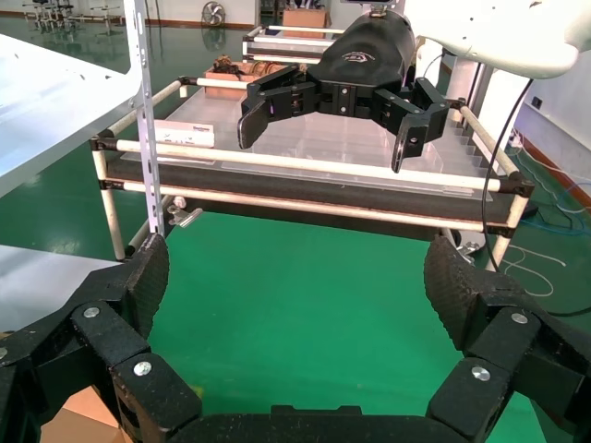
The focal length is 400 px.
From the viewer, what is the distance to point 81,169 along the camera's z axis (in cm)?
262.9

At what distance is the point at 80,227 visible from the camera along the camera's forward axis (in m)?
2.10

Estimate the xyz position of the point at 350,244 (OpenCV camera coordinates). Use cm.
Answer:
(11.2, 4.7, 83.6)

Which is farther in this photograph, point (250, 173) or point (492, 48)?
point (250, 173)

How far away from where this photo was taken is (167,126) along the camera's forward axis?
3.908 feet

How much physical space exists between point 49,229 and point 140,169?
1.26 metres

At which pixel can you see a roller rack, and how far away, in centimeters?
[300,175], 113.5 centimeters

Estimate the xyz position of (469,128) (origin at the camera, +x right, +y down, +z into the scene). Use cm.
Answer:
(61.0, -32.7, 144.2)

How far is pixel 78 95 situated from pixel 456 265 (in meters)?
0.65

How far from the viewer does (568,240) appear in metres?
2.40

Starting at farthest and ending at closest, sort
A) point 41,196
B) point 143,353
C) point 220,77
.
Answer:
point 41,196 → point 220,77 → point 143,353

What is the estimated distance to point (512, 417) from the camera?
0.53m

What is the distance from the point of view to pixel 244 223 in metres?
0.87

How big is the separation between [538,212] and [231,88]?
2113 mm

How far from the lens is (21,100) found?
56.5cm

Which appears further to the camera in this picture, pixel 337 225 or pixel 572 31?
pixel 337 225

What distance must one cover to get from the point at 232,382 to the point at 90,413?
0.19m

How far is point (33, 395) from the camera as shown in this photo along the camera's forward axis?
0.09 meters
